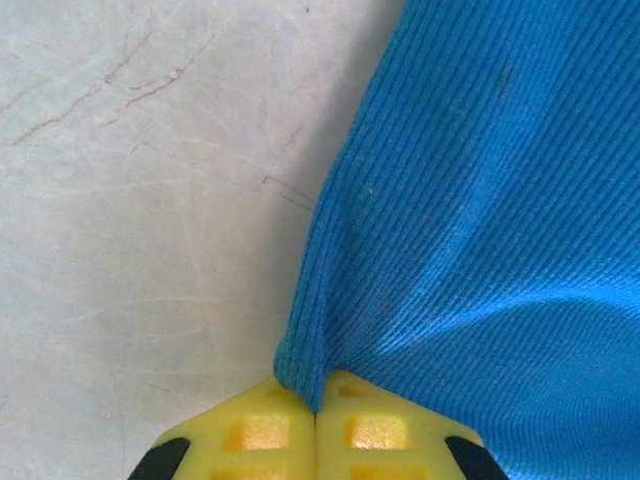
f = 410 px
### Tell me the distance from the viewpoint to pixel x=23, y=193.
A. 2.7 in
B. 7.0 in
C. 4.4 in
A. 2.7 in

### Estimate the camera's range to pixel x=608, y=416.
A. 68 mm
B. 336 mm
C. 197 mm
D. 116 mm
D. 116 mm

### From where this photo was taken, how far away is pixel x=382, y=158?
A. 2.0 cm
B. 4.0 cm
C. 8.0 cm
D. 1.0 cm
C. 8.0 cm

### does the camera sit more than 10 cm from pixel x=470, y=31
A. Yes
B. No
B. No

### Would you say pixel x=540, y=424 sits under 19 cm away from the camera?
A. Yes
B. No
A. Yes

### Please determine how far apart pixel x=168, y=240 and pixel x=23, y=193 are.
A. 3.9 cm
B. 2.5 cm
B. 2.5 cm

